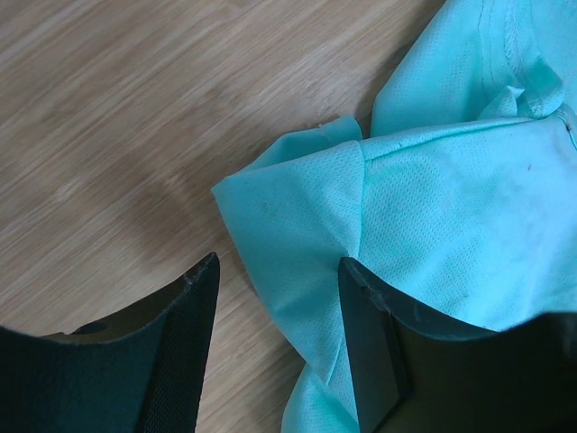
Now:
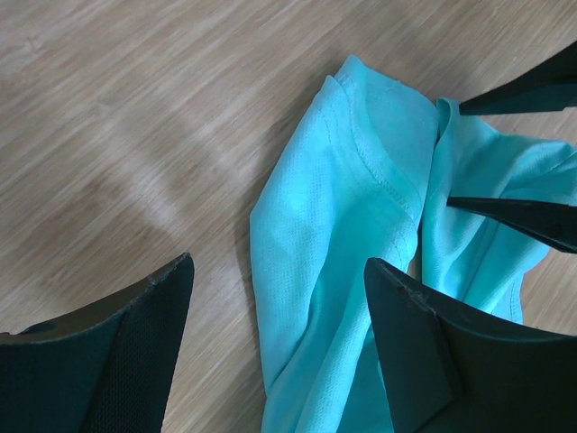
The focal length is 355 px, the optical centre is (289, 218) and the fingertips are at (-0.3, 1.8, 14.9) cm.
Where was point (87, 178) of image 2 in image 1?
[210, 82]
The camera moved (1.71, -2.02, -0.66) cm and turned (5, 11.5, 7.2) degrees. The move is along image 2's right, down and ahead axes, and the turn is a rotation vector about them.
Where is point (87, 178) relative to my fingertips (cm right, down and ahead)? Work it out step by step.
Match in image 1: (210, 82)
Lens distortion: small
With the camera's turn undone = (210, 82) rotated by (-5, -11.5, -7.2) degrees = (119, 124)
Parallax in y = 124 - 178 = -54 px
Pixels from centre = 124 - 218 = -94 px
Depth = (focal length × move down - pixels from centre × move ahead) / parallax = (355 × (-2.02) - (-94) × (-0.66)) / (-54) = (-717.1 - 62.04) / (-54) = -779.14 / (-54) = 14.4 cm
Right of the camera = (x - centre x) × depth / focal length = (87 - 289) × 14.4 / 355 = -8.2 cm
Down from the camera = (y - centre y) × depth / focal length = (178 - 218) × 14.4 / 355 = -1.6 cm
From the fingertips = (right, down, depth) - fingertips = (-8.2, -1.6, 14.4) - (-0.3, 1.8, 14.9) = (-7.9, -3.4, -0.5) cm
Between the fingers? no
